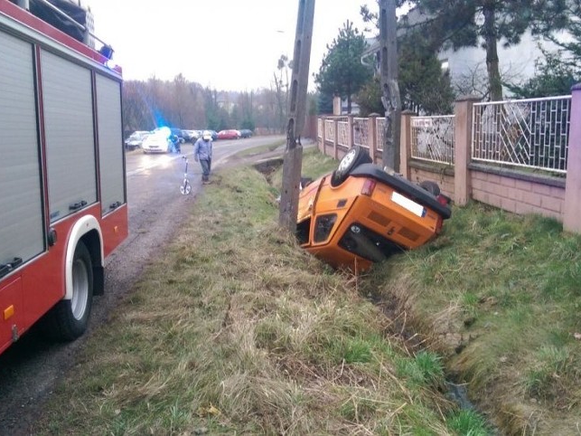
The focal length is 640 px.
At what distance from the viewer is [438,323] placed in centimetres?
609

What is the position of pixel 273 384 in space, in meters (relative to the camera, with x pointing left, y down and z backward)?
(0.11, 1.05, -4.02)

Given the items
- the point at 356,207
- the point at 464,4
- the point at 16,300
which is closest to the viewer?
the point at 16,300

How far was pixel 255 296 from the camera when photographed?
6011mm

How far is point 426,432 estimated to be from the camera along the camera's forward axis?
3859 millimetres

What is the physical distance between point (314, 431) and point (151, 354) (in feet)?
5.09

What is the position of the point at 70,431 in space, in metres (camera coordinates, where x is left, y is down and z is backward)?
(1.24, 1.21, -3.60)

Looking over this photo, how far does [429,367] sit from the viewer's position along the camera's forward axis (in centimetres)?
509

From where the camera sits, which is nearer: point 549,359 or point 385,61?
point 549,359

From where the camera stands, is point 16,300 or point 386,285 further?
point 386,285

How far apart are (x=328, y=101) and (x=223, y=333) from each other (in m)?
41.3

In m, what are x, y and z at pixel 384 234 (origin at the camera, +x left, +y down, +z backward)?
(-1.18, 0.21, -8.03)

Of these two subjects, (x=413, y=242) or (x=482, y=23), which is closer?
(x=413, y=242)

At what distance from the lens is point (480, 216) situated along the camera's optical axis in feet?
27.6

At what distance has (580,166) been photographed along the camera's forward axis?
6522mm

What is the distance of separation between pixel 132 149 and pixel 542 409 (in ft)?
137

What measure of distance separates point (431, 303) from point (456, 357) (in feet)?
3.98

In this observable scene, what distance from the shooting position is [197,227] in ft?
33.9

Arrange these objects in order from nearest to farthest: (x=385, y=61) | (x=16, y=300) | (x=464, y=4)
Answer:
1. (x=16, y=300)
2. (x=385, y=61)
3. (x=464, y=4)

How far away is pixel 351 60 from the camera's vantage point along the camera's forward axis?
1483 inches

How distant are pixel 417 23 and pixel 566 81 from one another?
16.9 ft

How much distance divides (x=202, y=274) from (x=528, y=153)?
4.34 m

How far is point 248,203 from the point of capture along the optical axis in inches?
534
